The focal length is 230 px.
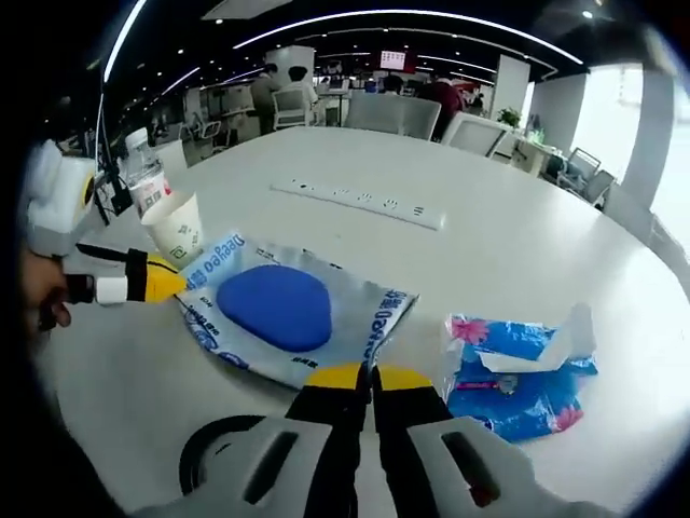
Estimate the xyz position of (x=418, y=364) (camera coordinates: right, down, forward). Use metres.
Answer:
(0.044, 0.079, 0.163)

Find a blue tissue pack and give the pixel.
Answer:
(518, 372)

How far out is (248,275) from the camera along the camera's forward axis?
206mm

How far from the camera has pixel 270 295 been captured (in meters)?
0.192

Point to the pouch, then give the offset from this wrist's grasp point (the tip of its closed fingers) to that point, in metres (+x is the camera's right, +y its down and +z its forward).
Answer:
(275, 307), offset (-0.086, -0.018, 0.057)

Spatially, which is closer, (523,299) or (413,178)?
(523,299)

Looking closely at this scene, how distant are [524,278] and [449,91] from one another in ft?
6.454

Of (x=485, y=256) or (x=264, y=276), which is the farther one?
(x=485, y=256)

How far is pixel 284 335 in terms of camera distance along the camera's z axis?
169 millimetres

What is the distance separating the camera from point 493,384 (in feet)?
0.412

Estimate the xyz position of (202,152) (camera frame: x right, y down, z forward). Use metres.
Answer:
(-2.895, -1.989, 3.014)

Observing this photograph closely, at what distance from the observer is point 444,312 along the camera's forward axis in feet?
0.660

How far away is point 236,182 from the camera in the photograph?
404mm

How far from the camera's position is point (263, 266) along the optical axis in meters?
0.217

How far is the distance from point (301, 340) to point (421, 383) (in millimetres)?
110

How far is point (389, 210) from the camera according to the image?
32.6 centimetres

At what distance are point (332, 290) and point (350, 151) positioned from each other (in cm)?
47.3

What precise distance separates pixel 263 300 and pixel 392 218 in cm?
20.4

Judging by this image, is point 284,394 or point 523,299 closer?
point 284,394
